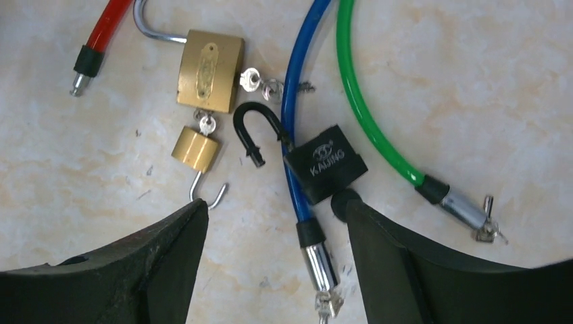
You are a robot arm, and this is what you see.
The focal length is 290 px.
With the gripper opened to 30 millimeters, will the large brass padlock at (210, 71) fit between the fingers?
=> no
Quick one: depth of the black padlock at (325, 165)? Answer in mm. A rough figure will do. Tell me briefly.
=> The depth is 237 millimeters.
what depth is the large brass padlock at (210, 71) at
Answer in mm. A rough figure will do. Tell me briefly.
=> Close to 254 millimeters.
